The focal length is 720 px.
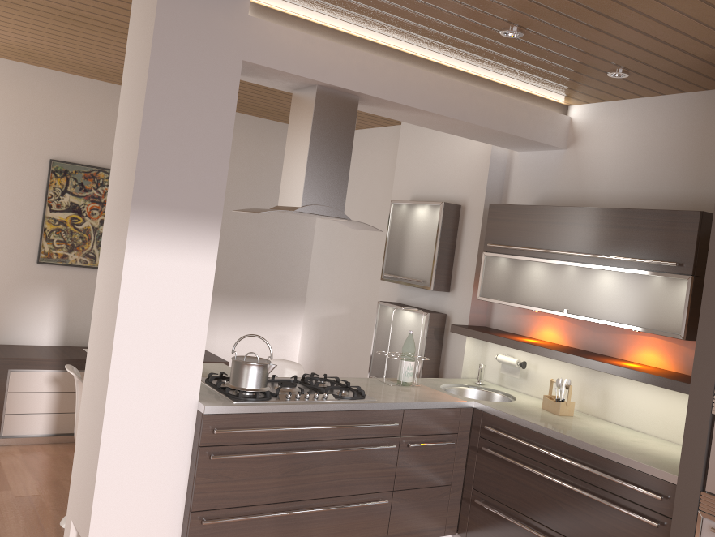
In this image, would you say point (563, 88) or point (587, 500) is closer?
point (587, 500)

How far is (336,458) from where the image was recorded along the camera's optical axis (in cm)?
356

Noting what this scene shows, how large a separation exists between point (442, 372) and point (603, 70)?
7.44 ft

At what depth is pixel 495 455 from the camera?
12.5ft

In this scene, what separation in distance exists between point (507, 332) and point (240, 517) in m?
2.09

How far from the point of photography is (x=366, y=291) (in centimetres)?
602

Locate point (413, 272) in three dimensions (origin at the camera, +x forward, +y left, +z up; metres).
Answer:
(5.00, -0.39, -0.02)

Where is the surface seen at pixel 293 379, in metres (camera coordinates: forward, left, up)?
(3.95, 0.35, -0.60)

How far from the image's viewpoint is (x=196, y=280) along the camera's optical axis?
3.16 metres

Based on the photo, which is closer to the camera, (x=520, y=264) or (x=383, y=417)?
(x=383, y=417)

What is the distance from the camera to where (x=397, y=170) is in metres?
5.54

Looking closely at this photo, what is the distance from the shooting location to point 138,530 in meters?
3.13

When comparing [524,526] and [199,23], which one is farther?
[524,526]

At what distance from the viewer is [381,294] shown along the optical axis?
557cm

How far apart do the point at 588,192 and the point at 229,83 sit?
2214 mm

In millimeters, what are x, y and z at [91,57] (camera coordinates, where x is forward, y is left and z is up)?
(4843, 1792, 1417)

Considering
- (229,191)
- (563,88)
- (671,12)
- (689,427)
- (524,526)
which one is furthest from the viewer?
(229,191)

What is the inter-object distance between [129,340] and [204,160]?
827 mm

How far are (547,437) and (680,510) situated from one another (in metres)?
0.76

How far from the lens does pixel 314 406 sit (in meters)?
3.46

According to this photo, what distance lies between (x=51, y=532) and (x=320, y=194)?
7.38 ft

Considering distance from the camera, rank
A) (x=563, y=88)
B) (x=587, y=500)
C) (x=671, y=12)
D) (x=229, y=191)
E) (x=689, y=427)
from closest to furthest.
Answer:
(x=671, y=12)
(x=689, y=427)
(x=587, y=500)
(x=563, y=88)
(x=229, y=191)

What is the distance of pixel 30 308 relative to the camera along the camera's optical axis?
554cm
